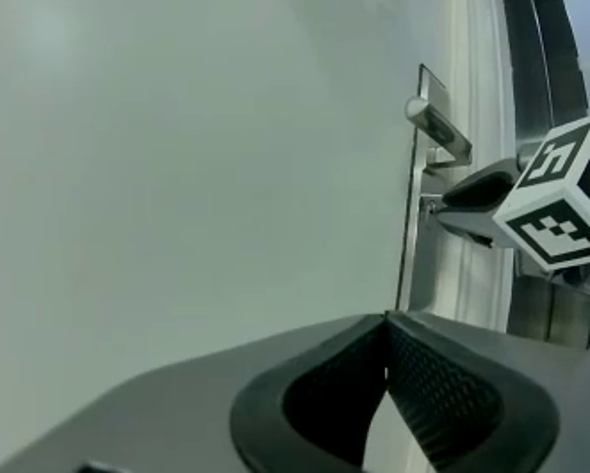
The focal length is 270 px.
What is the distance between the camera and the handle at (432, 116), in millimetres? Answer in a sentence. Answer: The camera sees the handle at (432, 116) at a depth of 189 millimetres.
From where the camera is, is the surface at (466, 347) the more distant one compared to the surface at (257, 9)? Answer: no
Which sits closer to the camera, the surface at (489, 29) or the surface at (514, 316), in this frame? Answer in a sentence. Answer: Looking at the surface at (489, 29) and the surface at (514, 316), what sits nearer the lens is the surface at (489, 29).
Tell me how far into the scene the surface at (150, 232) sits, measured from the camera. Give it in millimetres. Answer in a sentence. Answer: Measured from the camera, the surface at (150, 232) is 161 millimetres away.
